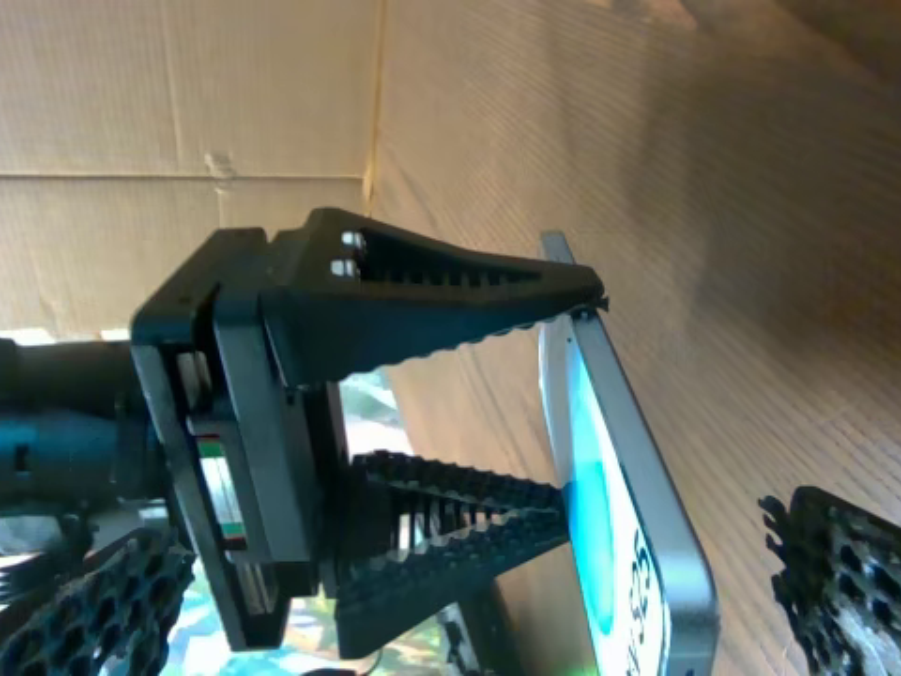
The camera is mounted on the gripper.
Input: Are the gripper fingertips closer than 1 centimeter to the phone?
Output: Nope
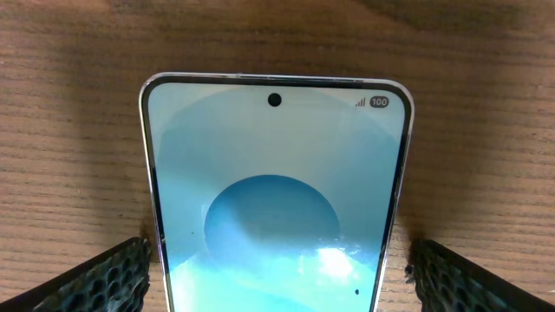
Input: Are the gripper fingertips closer than 8 centimeters to the phone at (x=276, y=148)?
Output: Yep
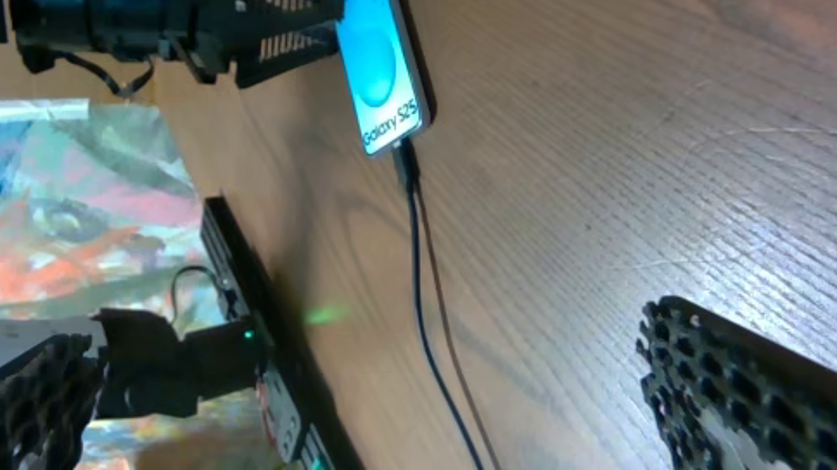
Input: Are the gripper fingertips closer than 50 centimeters to the phone?
Output: Yep
